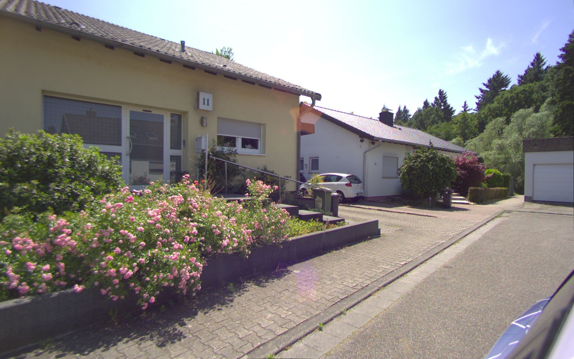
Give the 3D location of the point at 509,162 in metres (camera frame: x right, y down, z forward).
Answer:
(38.02, -2.24, 49.79)

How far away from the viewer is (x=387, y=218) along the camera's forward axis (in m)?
10.8

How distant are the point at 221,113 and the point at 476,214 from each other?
10915 mm

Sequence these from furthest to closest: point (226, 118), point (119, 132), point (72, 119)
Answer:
point (226, 118) > point (119, 132) > point (72, 119)

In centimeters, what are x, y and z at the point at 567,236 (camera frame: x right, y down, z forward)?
(746, 153, 779)

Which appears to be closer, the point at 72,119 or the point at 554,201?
the point at 72,119

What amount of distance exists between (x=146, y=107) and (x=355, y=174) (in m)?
11.8

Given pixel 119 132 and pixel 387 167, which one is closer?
pixel 119 132

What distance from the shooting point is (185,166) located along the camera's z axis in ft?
25.9

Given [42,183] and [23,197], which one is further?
[42,183]

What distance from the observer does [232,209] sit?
4.82 meters

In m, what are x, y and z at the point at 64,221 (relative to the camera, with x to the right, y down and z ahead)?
(-2.27, 0.45, 3.08)

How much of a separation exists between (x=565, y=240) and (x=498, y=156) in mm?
53002

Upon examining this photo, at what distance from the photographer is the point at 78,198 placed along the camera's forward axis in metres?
3.64

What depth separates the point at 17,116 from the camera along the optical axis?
18.4 feet

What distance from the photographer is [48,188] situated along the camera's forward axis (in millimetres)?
3576

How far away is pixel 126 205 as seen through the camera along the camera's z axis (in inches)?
146

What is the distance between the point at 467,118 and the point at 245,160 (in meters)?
85.9

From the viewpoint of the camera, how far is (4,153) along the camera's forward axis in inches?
141

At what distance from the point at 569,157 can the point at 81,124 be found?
22.4 metres

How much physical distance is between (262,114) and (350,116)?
45.8ft

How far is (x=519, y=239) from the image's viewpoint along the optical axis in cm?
740

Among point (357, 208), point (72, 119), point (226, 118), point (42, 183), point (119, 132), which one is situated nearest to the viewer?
point (42, 183)
